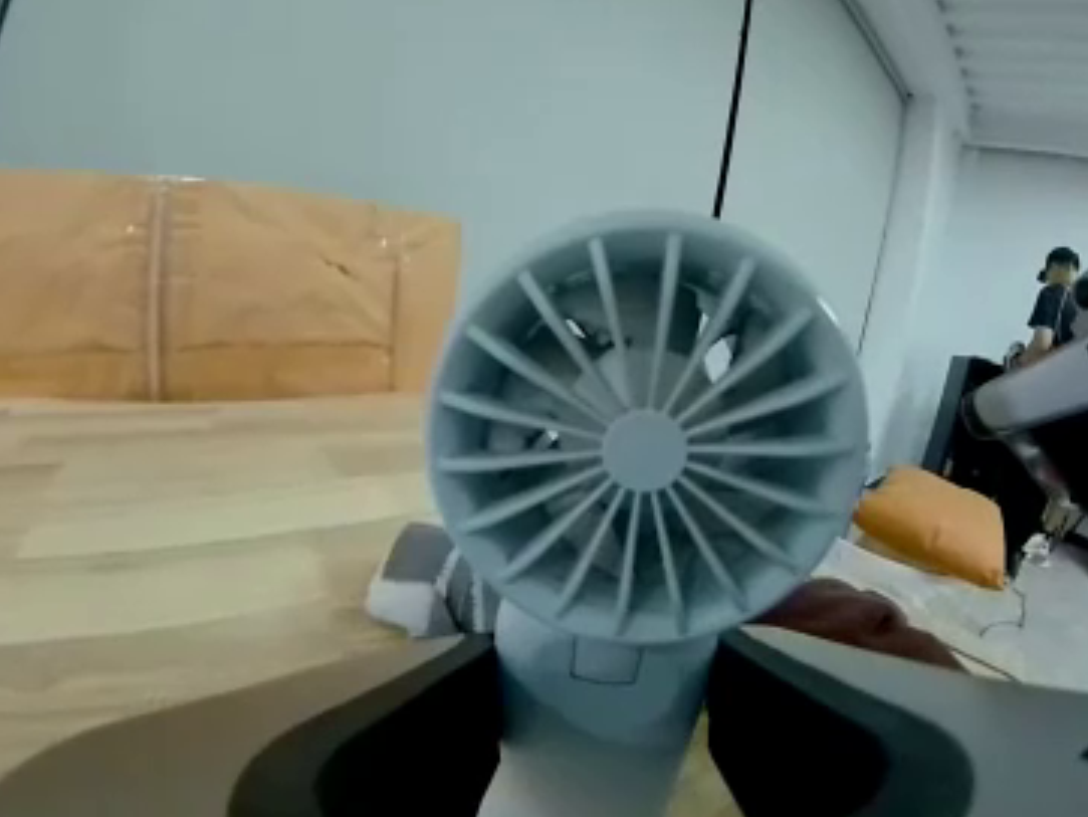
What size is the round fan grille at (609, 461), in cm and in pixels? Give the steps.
True size ≈ 6.7 cm
Opposite edges: (475, 569), (814, 298)
Apparent size = sqrt((814 - 475)^2 + (569 - 298)^2) = 434 px
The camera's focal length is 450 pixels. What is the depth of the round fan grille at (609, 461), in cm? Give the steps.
Depth = focal length * true size / apparent size = 450 * 6.7 / 434 = 6.9 cm
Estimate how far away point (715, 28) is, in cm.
113.3
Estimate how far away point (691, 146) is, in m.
1.21
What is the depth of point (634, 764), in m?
0.08
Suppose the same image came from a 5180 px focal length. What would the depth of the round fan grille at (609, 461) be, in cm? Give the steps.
Depth = focal length * true size / apparent size = 5180 * 6.7 / 434 = 80.0 cm
